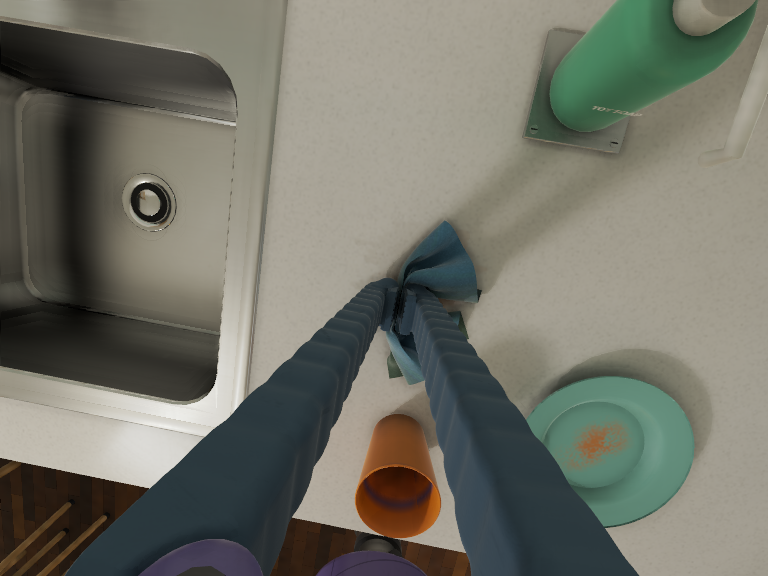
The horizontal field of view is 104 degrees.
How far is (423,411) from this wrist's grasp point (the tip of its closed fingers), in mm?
131

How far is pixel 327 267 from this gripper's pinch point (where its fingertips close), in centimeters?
8.5

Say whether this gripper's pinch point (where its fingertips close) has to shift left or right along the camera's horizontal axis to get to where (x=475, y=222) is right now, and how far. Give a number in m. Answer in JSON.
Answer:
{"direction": "right", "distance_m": 0.076}

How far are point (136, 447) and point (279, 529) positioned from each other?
17.08 inches

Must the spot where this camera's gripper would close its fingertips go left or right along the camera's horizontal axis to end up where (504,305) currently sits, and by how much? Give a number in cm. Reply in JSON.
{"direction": "right", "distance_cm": 11.1}

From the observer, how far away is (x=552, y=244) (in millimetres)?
298

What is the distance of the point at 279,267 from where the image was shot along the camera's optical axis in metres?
0.318

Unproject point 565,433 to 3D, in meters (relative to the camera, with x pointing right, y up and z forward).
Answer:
(0.199, -0.160, 0.328)

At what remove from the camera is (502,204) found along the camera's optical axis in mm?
294

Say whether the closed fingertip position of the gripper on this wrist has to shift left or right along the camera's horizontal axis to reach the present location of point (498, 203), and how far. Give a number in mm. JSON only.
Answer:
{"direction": "right", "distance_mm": 97}

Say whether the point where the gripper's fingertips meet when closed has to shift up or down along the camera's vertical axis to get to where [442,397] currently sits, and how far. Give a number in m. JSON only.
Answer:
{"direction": "down", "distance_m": 0.031}

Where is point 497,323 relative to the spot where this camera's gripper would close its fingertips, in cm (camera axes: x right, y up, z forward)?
(10.5, -2.0, 1.3)

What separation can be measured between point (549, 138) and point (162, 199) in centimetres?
55.0

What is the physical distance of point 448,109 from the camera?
0.923 feet

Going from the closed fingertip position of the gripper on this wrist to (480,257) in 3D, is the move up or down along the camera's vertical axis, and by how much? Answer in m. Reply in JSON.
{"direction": "up", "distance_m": 0.048}

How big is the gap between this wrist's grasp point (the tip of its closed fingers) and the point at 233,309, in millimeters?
181

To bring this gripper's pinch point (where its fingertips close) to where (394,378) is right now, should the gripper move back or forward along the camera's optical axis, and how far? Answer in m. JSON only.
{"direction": "forward", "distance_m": 0.031}

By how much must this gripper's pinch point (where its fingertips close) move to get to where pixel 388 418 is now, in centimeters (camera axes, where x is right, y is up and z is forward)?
(-1.0, -12.9, 3.3)

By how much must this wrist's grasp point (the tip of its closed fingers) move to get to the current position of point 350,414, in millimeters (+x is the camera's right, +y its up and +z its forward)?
(-54, -129, 42)

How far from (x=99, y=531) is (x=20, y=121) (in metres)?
2.087
